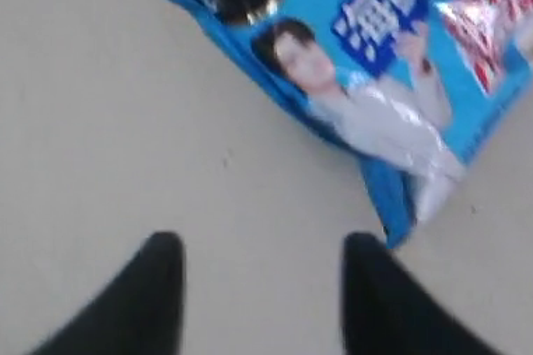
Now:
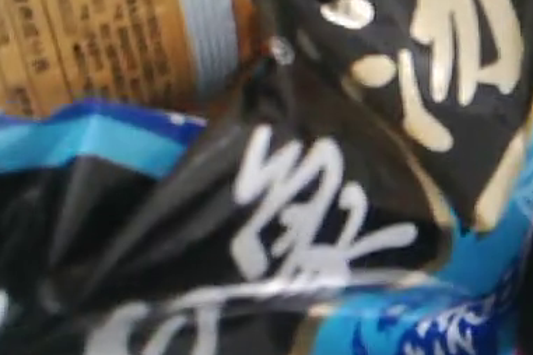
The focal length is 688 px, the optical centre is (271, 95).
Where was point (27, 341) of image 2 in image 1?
on the gripper
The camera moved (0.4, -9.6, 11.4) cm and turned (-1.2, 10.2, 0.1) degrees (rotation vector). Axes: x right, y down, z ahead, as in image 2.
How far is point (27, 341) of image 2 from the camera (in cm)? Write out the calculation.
In image 1: it moves with the camera, so can't triangulate
Depth ≈ 6.1 cm
